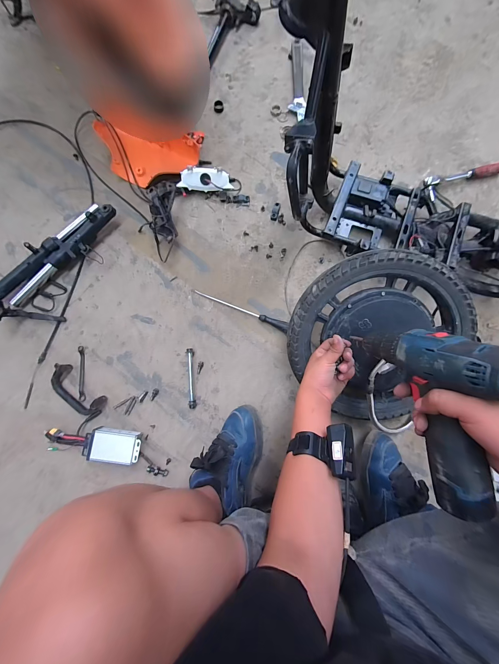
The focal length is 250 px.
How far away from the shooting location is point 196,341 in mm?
659

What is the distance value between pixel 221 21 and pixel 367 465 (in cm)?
131.9

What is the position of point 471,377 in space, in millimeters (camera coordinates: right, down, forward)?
(211, 43, 237)

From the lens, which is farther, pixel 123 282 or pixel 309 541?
pixel 123 282

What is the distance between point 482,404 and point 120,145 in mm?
960

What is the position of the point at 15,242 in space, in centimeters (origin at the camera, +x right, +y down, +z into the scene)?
(-65.3, -24.9, 69.8)

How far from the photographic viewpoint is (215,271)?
692 mm

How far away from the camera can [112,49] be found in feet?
1.80

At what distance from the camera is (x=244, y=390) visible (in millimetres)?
644

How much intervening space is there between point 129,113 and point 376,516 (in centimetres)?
114.4

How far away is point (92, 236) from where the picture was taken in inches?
26.58

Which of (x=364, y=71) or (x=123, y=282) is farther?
(x=364, y=71)

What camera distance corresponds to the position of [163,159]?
732 mm

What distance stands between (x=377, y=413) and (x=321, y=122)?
0.63 m

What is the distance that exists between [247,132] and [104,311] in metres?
0.67

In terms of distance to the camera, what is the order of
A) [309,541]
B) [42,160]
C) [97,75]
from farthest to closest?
[42,160]
[97,75]
[309,541]

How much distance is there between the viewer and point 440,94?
30.14 inches

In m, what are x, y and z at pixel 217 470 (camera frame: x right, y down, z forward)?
(-0.064, 0.277, 0.501)

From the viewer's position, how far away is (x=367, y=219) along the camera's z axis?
0.67 metres

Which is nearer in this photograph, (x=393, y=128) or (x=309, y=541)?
(x=309, y=541)

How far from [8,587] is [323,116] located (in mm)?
724

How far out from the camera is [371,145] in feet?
2.44

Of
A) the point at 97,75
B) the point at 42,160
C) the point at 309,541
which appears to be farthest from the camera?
the point at 42,160
